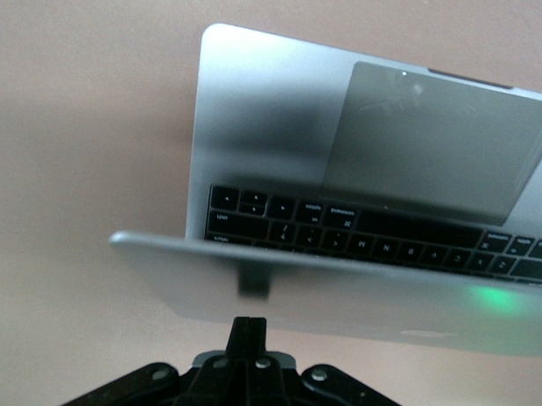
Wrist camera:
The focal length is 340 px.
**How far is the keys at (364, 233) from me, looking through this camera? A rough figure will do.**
About 238 millimeters.

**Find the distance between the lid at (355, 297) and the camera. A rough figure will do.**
About 188 millimeters.

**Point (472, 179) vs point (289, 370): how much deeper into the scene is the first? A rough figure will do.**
About 100 millimeters.

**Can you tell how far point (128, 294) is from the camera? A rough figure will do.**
About 265 millimeters.

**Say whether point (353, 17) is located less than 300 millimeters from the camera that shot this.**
Yes.

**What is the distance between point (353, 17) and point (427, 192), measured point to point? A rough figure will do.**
About 118 millimeters.

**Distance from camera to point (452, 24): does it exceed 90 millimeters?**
Yes.

